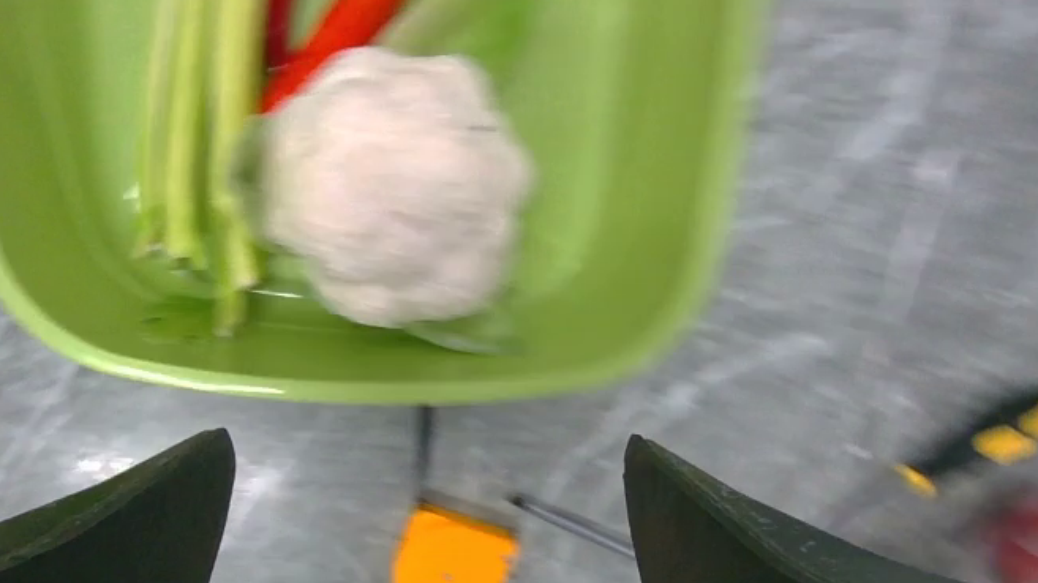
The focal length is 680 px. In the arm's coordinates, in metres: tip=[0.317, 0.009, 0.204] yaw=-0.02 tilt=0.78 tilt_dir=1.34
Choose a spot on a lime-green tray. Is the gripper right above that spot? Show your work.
Lime-green tray: at (618, 60)
Where the gripper would land: (382, 375)
Error right in the image ~ 0.115 m
Error up in the image ~ 0.139 m
Image right, in the arm's axes = (cos(yaw), sin(yaw)) = (cos(-0.02), sin(-0.02)) = (1.000, -0.020)
Image up, in the arm's axes = (-sin(yaw), cos(yaw)) = (0.020, 1.000)
Move = error right * image right + error up * image up = 0.115 * (1.000, -0.020) + 0.139 * (0.020, 1.000) = (0.118, 0.137) m
Goal = tip + move = (0.317, 0.009) + (0.118, 0.137) = (0.435, 0.146) m
Distance to move = sqrt(0.118**2 + 0.137**2) = 0.181 m
Lined up (within 0.02 m)? 0.181 >= 0.02, so no
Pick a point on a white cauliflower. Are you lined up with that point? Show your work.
White cauliflower: at (395, 160)
Where the gripper would land: (382, 375)
Error right in the image ~ 0.002 m
Error up in the image ~ 0.076 m
Image right, in the arm's axes = (cos(yaw), sin(yaw)) = (cos(-0.02), sin(-0.02)) = (1.000, -0.020)
Image up, in the arm's axes = (-sin(yaw), cos(yaw)) = (0.020, 1.000)
Move = error right * image right + error up * image up = 0.002 * (1.000, -0.020) + 0.076 * (0.020, 1.000) = (0.004, 0.076) m
Goal = tip + move = (0.317, 0.009) + (0.004, 0.076) = (0.321, 0.085) m
Distance to move = sqrt(0.004**2 + 0.076**2) = 0.076 m
Lined up (within 0.02 m)? 0.076 >= 0.02, so no
